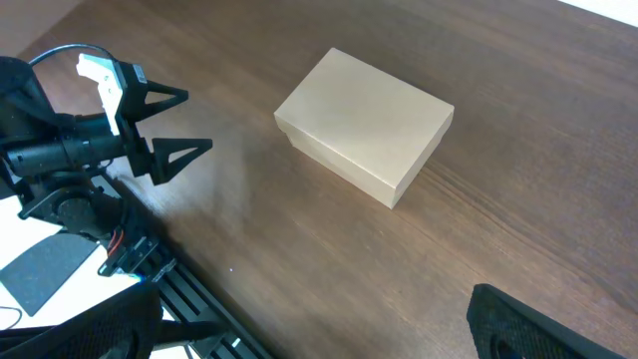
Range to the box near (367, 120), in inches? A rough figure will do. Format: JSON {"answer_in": 17}
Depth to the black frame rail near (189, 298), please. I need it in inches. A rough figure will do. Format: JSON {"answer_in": 18}
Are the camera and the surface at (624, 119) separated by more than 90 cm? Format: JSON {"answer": false}
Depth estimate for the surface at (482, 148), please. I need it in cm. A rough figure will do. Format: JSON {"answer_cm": 49}
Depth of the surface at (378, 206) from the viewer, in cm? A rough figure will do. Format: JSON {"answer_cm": 48}
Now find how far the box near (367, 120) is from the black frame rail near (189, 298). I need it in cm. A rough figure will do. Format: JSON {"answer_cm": 35}
